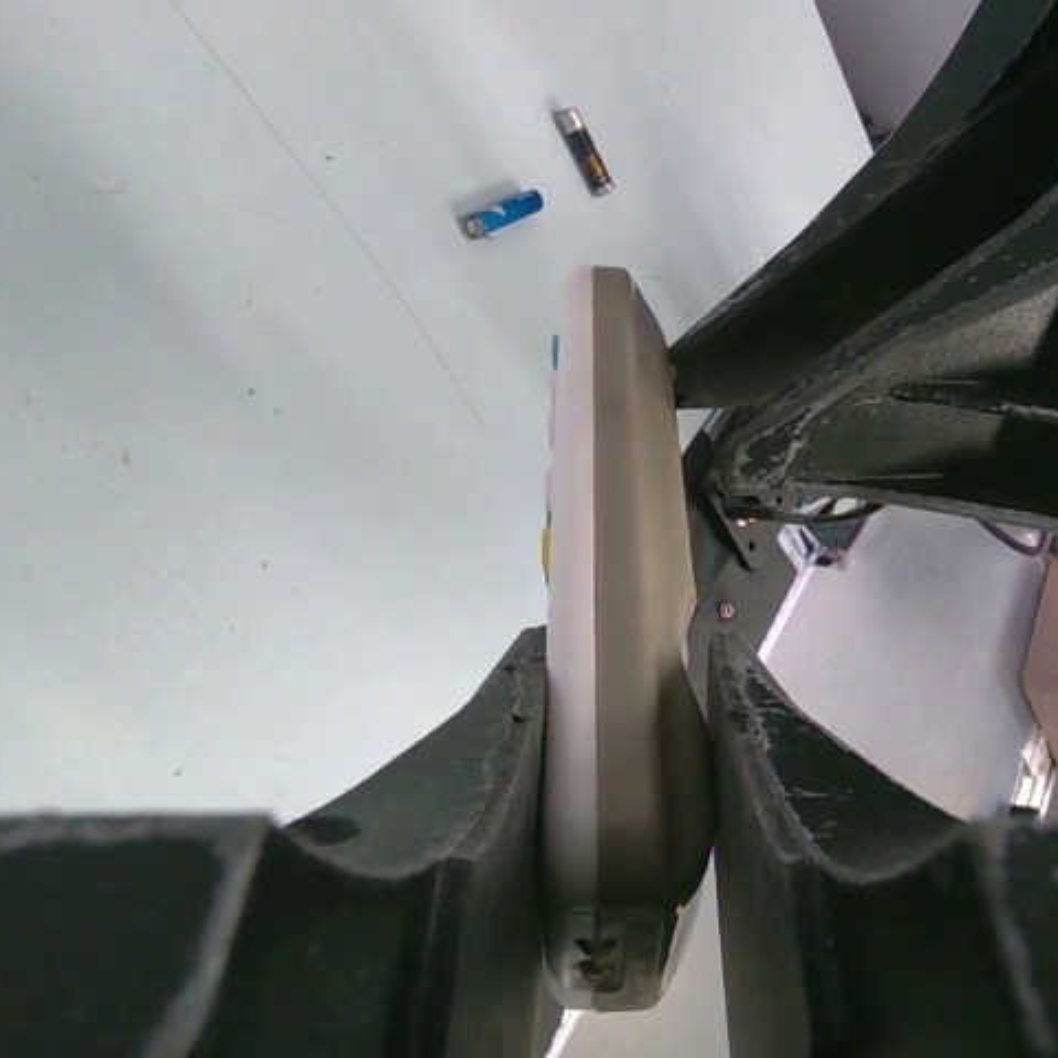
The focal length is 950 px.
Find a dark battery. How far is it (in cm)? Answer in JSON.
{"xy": [583, 150], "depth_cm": 45.7}
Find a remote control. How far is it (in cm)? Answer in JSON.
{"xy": [613, 552], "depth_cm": 13.2}
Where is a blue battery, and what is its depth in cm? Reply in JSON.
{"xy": [503, 214], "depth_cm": 41.4}
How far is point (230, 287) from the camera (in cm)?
32.9
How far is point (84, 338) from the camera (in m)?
0.293
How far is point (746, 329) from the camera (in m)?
0.198
